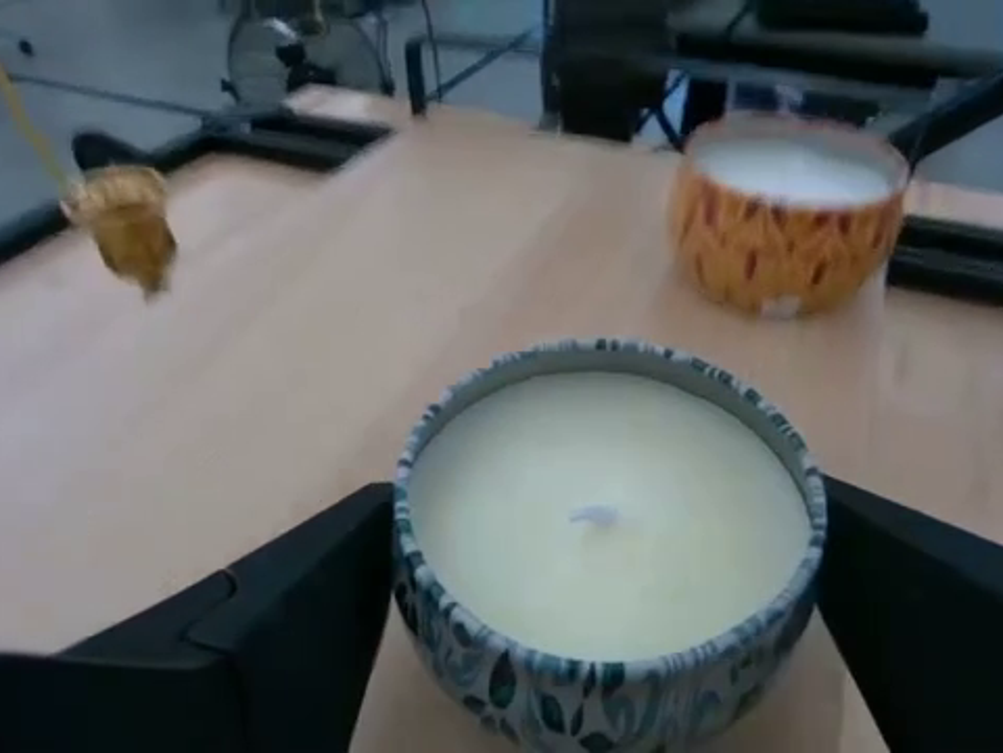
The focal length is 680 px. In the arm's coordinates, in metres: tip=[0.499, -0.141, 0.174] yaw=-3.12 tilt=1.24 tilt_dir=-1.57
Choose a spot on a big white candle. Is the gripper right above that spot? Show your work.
Big white candle: at (613, 526)
Spot straight below the gripper: (590, 501)
Error right in the picture ≈ 0.003 m
Error up in the picture ≈ -0.008 m
Picture right, in the arm's axes = (cos(yaw), sin(yaw)) = (cos(-3.12), sin(-3.12)) = (-1.000, -0.022)
Picture up, in the arm's axes = (-sin(yaw), cos(yaw)) = (0.022, -1.000)
Move = error right · picture right + error up · picture up = 0.003 · (-1.000, -0.022) + (-0.008) · (0.022, -1.000) = (-0.003, 0.008) m
New position = tip + move = (0.499, -0.141) + (-0.003, 0.008) = (0.496, -0.133) m
Distance to move = √((-0.003)² + 0.008²) = 0.009 m
Lined up (within 0.02 m)? 0.009 < 0.02, so yes
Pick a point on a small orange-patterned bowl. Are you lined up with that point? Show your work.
Small orange-patterned bowl: at (788, 189)
Spot straight below the gripper: (590, 501)
Error right in the picture ≈ 0.060 m
Error up in the picture ≈ 0.102 m
Picture right, in the arm's axes = (cos(yaw), sin(yaw)) = (cos(-3.12), sin(-3.12)) = (-1.000, -0.022)
Picture up, in the arm's axes = (-sin(yaw), cos(yaw)) = (0.022, -1.000)
Move = error right · picture right + error up · picture up = 0.060 · (-1.000, -0.022) + 0.102 · (0.022, -1.000) = (-0.058, -0.103) m
New position = tip + move = (0.499, -0.141) + (-0.058, -0.103) = (0.441, -0.244) m
Distance to move = √((-0.058)² + (-0.103)²) = 0.118 m
Lined up (within 0.02 m)? 0.118 ≥ 0.02, so no
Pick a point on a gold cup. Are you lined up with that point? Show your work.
Gold cup: at (115, 199)
Spot straight below the gripper: (590, 501)
Error right in the picture ≈ -0.150 m
Error up in the picture ≈ 0.145 m
Picture right, in the arm's axes = (cos(yaw), sin(yaw)) = (cos(-3.12), sin(-3.12)) = (-1.000, -0.022)
Picture up, in the arm's axes = (-sin(yaw), cos(yaw)) = (0.022, -1.000)
Move = error right · picture right + error up · picture up = -0.150 · (-1.000, -0.022) + 0.145 · (0.022, -1.000) = (0.153, -0.142) m
New position = tip + move = (0.499, -0.141) + (0.153, -0.142) = (0.652, -0.283) m
Distance to move = √(0.153² + (-0.142)²) = 0.209 m
Lined up (within 0.02 m)? 0.209 ≥ 0.02, so no
